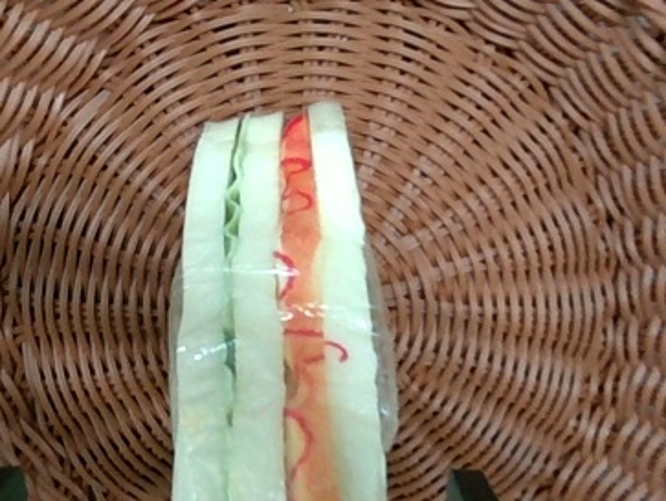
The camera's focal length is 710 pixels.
- Is pixel x=105, y=311 nearer than 350 mm to the camera or not?
- yes
- From this vantage point, how far off is the round reddish-brown basket seen at x=584, y=265?
- 257 mm
- Tell me if the sandwich seen at x=276, y=411 is farther away than pixel x=395, y=347.
- no
- Estimate the true distance between the sandwich seen at x=276, y=411 and pixel x=589, y=300.
- 143 mm
- What's the depth to pixel x=630, y=96?
- 230 mm
- If I'm looking through this camera, how far away is pixel x=98, y=44?
- 232 mm
- Given pixel x=474, y=52 and pixel x=263, y=411, return the one farther from the camera.
- pixel x=474, y=52
- How far back from the lens is pixel x=589, y=300?
- 259 mm
